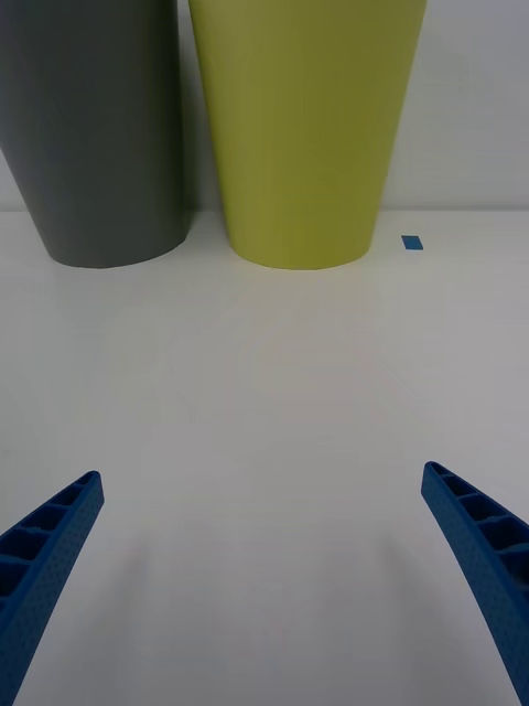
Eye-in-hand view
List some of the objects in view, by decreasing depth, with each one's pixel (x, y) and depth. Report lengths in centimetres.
- small blue square: [411, 243], 47.0 cm
- dark gray bin: [90, 121], 34.8 cm
- yellow-green bin: [305, 98], 31.8 cm

